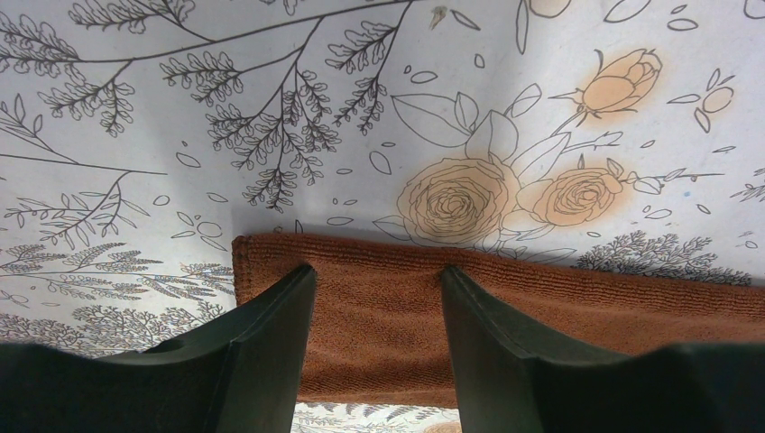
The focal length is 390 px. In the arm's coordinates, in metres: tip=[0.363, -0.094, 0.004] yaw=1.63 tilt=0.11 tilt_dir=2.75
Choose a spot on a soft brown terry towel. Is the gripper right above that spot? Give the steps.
Soft brown terry towel: at (378, 351)
Going straight down, the gripper lands at: (377, 271)
Gap right in the image ≈ -0.001 m
Gap up in the image ≈ -0.062 m
Image right, in the arm's axes = (cos(yaw), sin(yaw)) = (cos(1.63), sin(1.63)) = (-0.059, 0.998)
Image up, in the arm's axes = (-sin(yaw), cos(yaw)) = (-0.998, -0.059)
Move = gap right · image right + gap up · image up = -0.001 · (-0.059, 0.998) + (-0.062) · (-0.998, -0.059) = (0.062, 0.003) m
Goal = tip + move = (0.363, -0.094) + (0.062, 0.003) = (0.425, -0.091) m
Distance to move = √(0.062² + 0.003²) = 0.062 m
Lined up (within 0.02 m)? 0.062 ≥ 0.02, so no
